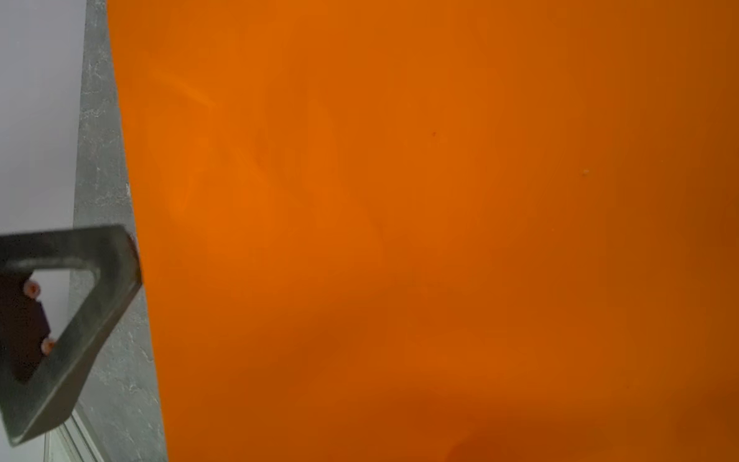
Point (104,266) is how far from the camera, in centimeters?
10.8 centimeters
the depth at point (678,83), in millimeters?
81 millimeters
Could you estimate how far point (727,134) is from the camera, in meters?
0.078 meters
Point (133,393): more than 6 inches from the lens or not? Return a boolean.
true
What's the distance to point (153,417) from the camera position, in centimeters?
33.6 centimeters
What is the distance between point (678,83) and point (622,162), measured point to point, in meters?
0.014 meters
